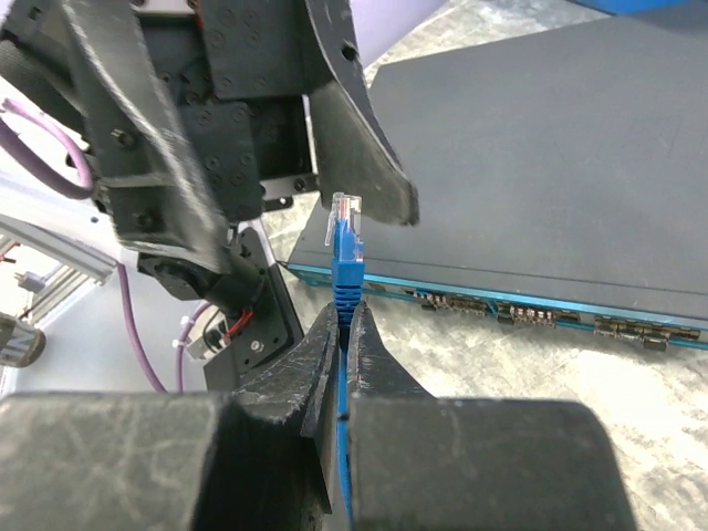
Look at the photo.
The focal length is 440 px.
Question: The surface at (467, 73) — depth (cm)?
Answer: 45.3 centimeters

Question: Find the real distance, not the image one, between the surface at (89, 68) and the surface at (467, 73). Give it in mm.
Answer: 396 millimeters

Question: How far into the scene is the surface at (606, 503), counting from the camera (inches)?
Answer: 1.1 inches

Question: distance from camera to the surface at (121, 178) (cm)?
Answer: 15.3 centimeters

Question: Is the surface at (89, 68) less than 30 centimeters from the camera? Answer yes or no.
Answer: Yes

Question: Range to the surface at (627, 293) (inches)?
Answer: 10.7 inches

